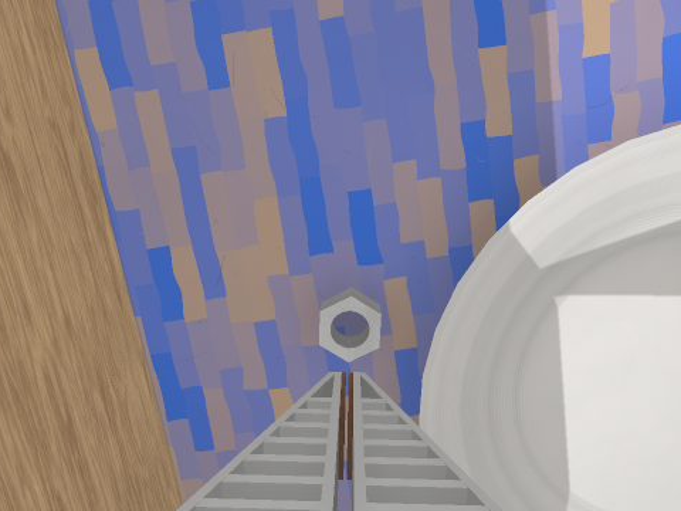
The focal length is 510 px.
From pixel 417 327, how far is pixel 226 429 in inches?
4.05

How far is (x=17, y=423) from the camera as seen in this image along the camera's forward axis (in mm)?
524

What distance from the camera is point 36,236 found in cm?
59.5

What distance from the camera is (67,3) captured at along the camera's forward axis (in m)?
0.20

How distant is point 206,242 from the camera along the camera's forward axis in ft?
0.73

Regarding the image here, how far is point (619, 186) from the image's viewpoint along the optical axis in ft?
0.63

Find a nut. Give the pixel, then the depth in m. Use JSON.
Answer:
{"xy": [344, 341], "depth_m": 0.222}

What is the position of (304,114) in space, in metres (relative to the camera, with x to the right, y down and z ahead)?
(-0.015, -0.058, 0.208)

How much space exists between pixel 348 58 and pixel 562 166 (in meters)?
0.10

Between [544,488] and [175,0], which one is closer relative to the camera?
[175,0]

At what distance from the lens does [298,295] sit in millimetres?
225

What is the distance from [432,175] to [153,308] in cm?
13.6

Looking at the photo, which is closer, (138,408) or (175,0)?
(175,0)

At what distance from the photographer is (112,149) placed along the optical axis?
214 mm

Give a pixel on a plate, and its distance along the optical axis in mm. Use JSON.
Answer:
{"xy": [633, 332], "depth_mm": 220}

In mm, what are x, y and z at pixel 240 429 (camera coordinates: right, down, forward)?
(-47, 82, 241)

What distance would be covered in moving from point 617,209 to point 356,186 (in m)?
0.10

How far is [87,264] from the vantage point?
2.269 feet
